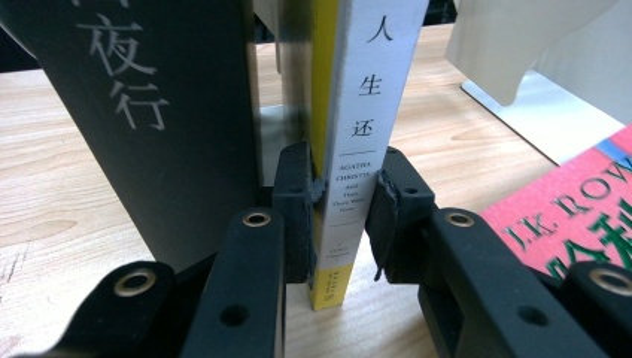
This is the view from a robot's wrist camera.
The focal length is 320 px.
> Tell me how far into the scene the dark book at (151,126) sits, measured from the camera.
0.069 m
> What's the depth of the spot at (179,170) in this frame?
0.078 m
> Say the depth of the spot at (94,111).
0.066 m
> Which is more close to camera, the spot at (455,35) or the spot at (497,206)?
the spot at (497,206)
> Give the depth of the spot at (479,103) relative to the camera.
0.261 m
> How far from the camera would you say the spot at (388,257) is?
0.086 m
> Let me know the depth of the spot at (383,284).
0.153 m
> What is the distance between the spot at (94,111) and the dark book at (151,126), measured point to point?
0.011 m
